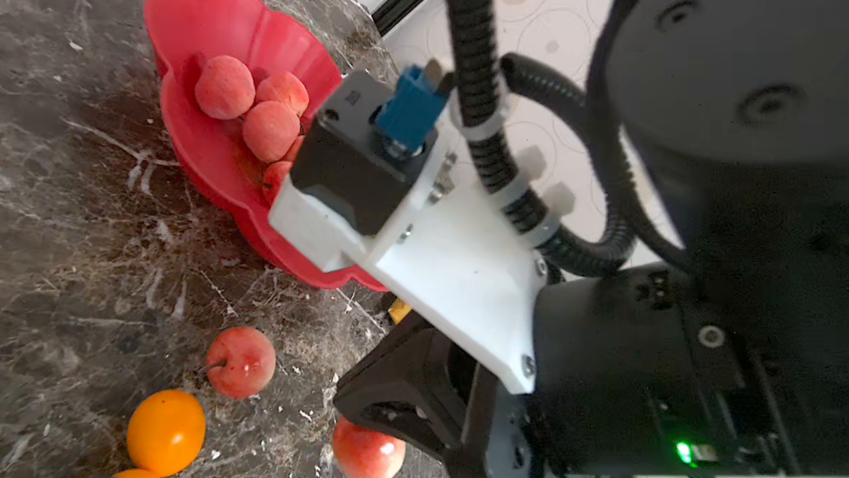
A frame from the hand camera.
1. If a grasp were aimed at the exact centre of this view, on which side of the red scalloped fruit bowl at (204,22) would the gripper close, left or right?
right
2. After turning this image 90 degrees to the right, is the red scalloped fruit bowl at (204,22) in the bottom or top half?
top
